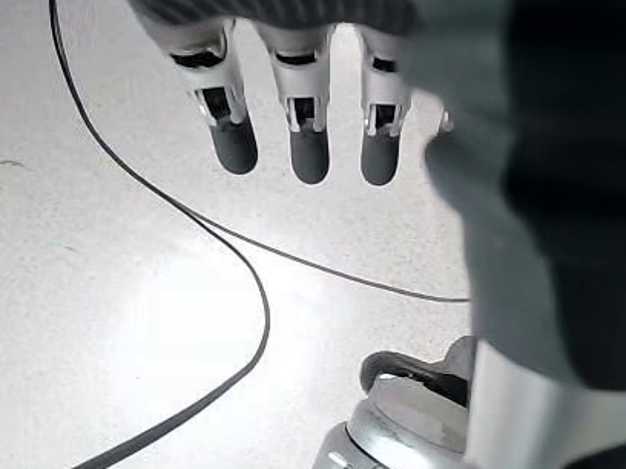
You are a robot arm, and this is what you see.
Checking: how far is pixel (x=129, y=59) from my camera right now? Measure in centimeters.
About 67.8 centimeters
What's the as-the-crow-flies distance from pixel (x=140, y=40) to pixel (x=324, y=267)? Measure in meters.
About 0.384 meters
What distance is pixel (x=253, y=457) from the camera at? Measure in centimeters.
About 56.8 centimeters
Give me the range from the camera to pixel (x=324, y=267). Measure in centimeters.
About 58.4 centimeters
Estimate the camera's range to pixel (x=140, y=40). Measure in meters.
About 0.678 meters
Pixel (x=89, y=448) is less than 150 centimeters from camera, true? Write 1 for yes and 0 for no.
1
